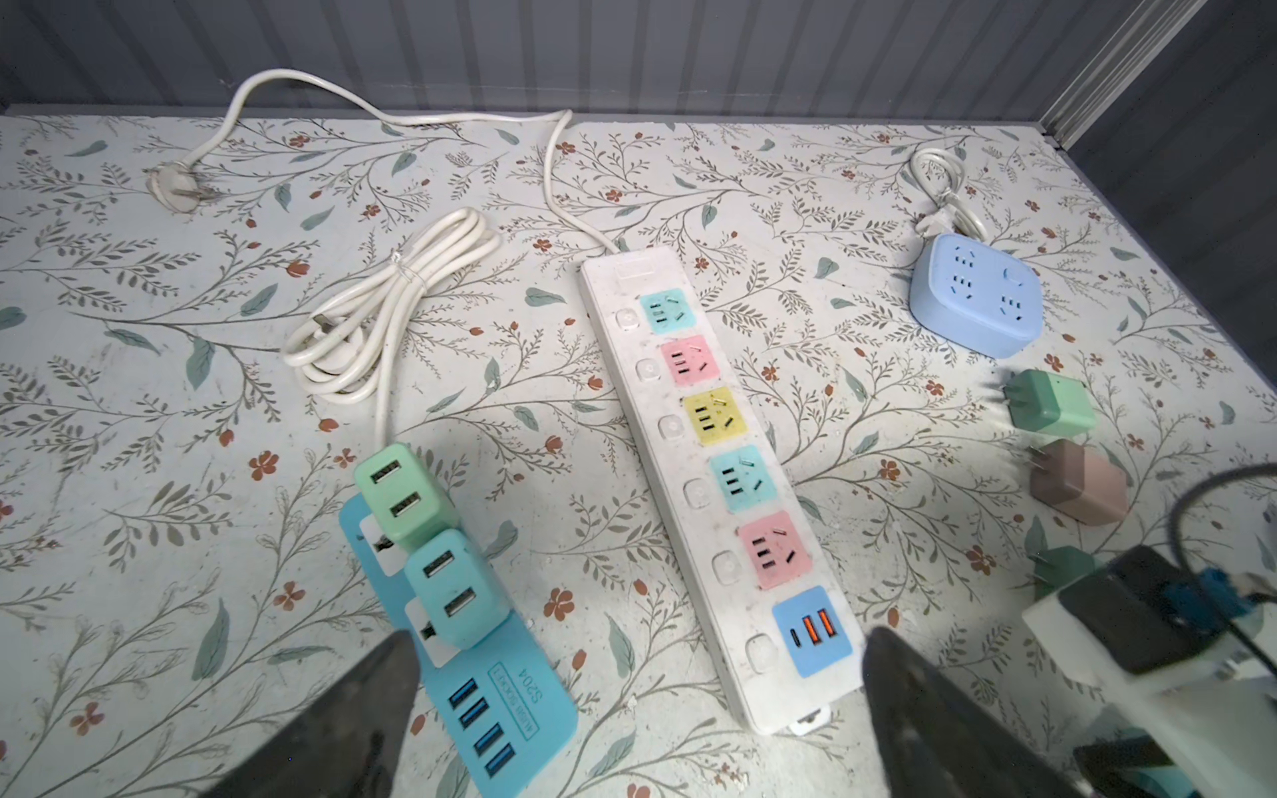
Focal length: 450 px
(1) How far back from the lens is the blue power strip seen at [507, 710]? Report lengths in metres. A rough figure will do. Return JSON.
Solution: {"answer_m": 0.21}
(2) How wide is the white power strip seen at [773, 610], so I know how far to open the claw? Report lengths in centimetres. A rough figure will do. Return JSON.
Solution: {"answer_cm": 8}
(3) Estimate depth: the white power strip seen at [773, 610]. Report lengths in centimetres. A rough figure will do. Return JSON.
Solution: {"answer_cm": 24}
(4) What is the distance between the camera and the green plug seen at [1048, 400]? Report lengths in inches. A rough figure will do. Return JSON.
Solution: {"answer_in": 13}
